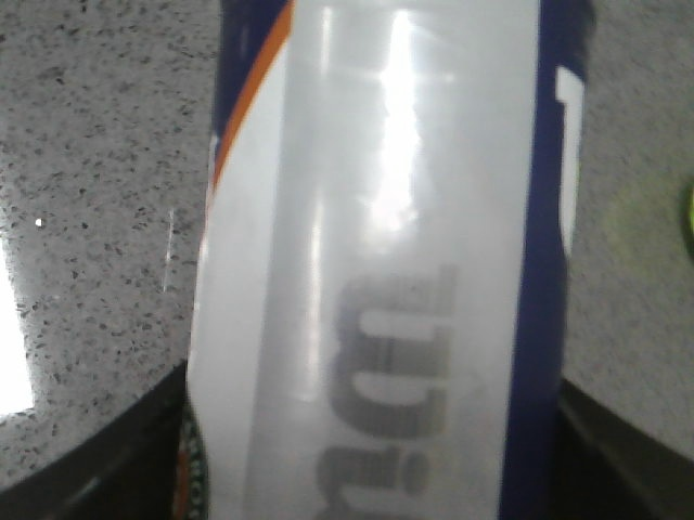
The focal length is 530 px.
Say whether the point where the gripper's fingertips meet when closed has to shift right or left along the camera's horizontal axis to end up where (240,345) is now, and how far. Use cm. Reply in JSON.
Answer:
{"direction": "left", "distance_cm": 1.7}

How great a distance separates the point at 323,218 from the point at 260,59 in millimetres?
22

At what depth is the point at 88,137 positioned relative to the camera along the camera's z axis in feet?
0.700

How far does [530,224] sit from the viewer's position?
72 mm

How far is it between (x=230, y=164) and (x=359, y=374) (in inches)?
1.28

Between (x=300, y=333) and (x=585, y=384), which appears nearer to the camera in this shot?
(x=300, y=333)

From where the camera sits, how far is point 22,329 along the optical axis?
198 mm

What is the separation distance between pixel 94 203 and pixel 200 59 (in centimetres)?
7.7

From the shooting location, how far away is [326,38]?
0.068 m

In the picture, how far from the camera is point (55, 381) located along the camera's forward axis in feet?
0.654

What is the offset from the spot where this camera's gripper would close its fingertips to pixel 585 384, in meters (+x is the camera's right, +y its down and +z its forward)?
(0.126, 0.041, 0.171)

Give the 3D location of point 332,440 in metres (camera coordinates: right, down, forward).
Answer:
(-0.001, 0.024, 0.067)

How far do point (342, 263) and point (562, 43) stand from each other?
0.042m

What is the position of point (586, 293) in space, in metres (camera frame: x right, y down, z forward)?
(0.133, 0.025, 0.294)

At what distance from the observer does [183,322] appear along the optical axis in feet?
0.715

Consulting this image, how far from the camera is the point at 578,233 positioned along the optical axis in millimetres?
297

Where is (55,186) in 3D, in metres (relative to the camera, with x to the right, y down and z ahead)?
(-0.111, -0.023, 0.207)

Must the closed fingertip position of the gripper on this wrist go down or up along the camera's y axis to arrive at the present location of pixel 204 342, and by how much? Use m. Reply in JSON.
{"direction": "up", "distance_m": 0.019}

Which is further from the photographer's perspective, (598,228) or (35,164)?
(598,228)

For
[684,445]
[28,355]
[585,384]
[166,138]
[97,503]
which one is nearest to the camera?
[97,503]

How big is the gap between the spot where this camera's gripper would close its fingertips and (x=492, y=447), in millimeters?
50

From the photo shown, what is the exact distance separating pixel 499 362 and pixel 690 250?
1.047ft

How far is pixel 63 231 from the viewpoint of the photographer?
0.206m

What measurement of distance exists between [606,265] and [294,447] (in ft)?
0.920

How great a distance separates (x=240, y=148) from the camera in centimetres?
7.1

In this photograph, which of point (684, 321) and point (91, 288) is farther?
point (684, 321)

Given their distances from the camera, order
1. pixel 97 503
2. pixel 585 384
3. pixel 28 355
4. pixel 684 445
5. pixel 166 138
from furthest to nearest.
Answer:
pixel 684 445 > pixel 585 384 > pixel 166 138 > pixel 28 355 > pixel 97 503
